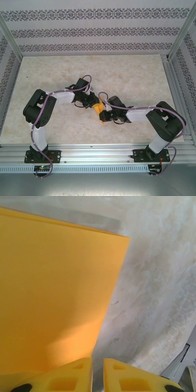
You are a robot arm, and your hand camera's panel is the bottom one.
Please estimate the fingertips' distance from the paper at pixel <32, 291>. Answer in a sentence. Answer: The distance from the fingertips to the paper at pixel <32, 291> is 2.0 in.
